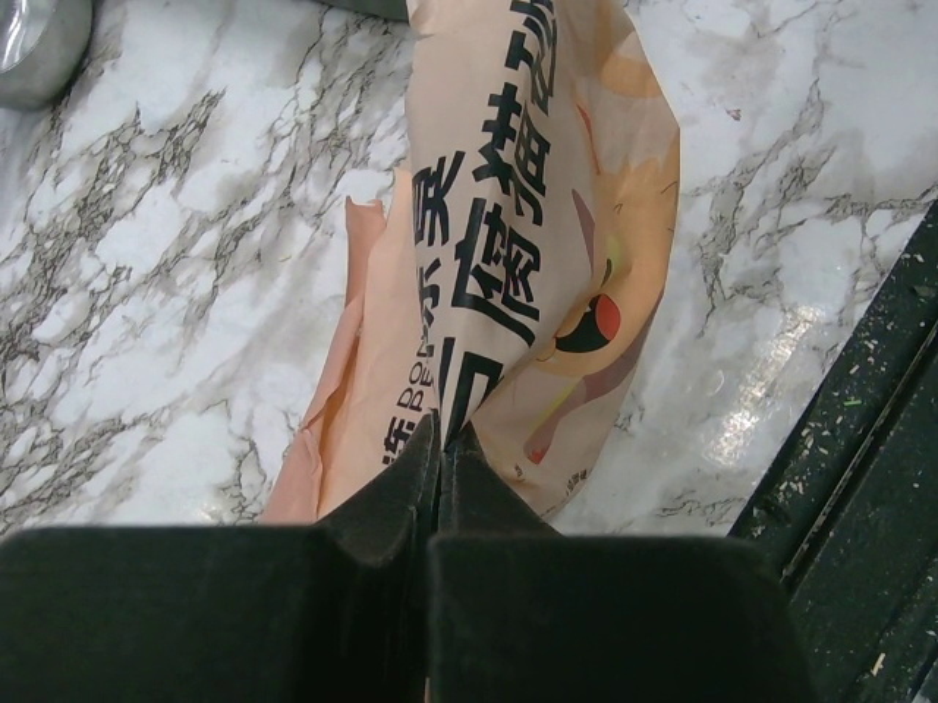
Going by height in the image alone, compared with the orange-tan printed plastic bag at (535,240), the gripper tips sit lower.
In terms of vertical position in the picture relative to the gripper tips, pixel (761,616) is further down.
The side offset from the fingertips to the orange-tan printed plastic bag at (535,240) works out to 22mm to the right.
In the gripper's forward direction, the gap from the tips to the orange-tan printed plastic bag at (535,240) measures 30mm.
